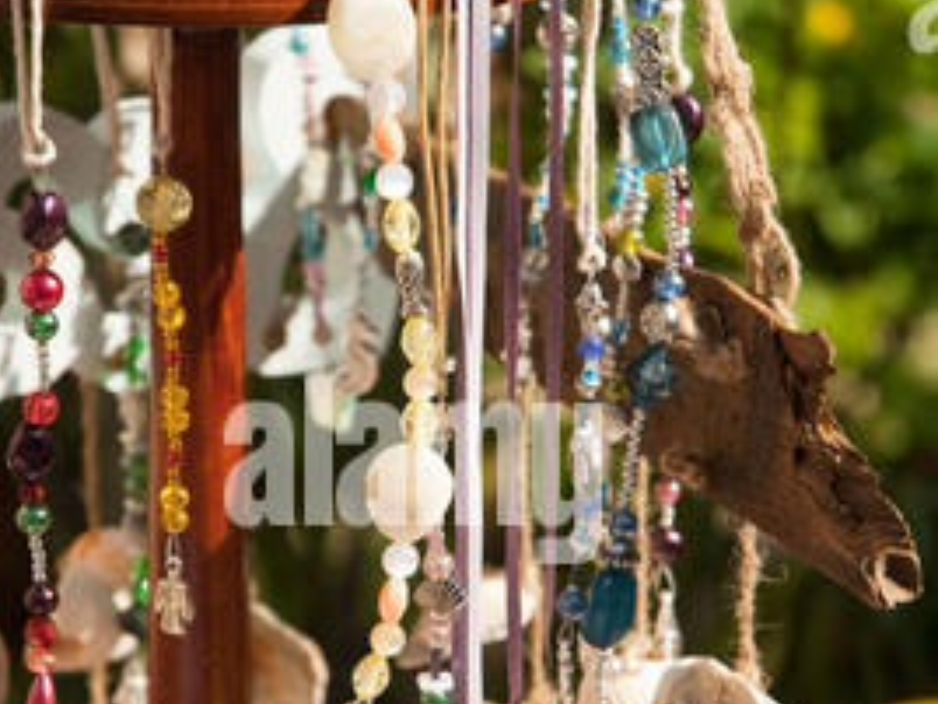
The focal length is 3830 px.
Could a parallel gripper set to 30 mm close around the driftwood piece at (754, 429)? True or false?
False.
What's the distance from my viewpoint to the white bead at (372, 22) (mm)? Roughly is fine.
750 mm or so.
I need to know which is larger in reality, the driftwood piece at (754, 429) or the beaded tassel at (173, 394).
bigger is the driftwood piece
